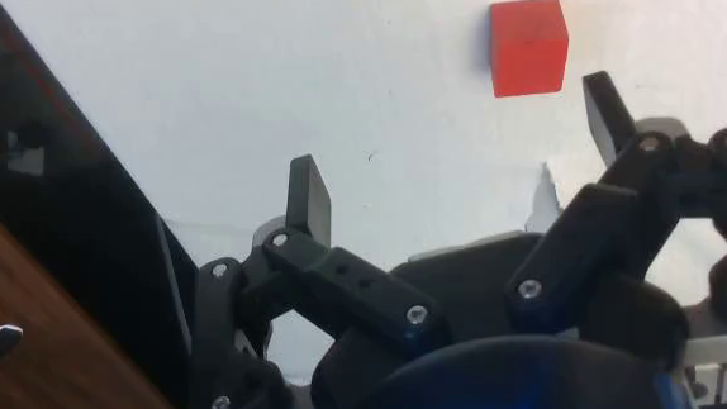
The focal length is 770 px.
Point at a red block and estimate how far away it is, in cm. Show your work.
Location: (528, 28)
Opposite edges: (525, 0), (533, 93)
Size in the image = sqrt((533 - 525)**2 + (93 - 0)**2) = 93 px
Physical size ~ 6.8 cm
Distance = focal length * physical size / size in the image = 770 * 6.8 / 93 = 56.3 cm
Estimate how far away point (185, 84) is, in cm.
64.2
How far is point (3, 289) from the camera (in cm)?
92.1
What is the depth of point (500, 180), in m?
0.714
